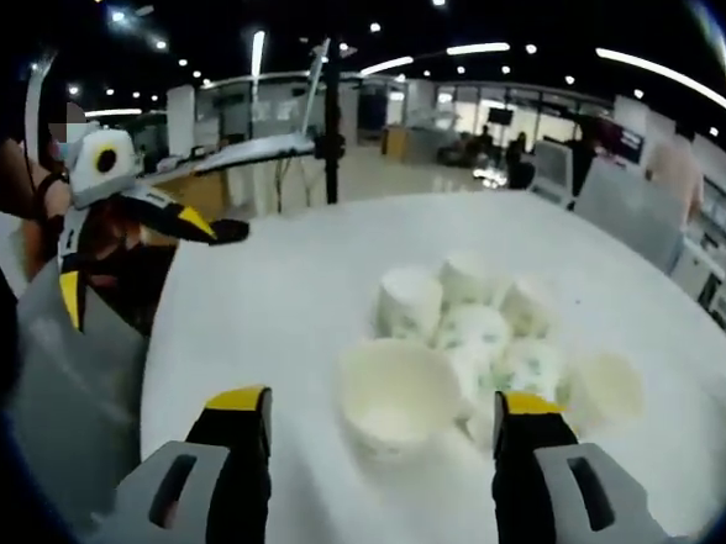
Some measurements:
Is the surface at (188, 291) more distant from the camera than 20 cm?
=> yes
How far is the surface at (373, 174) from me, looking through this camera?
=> about 405.9 cm
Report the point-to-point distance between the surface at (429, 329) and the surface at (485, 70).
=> about 624.0 cm
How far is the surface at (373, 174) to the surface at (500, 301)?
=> about 414.9 cm
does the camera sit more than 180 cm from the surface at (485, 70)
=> yes
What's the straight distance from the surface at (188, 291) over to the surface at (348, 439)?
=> about 31.2 cm
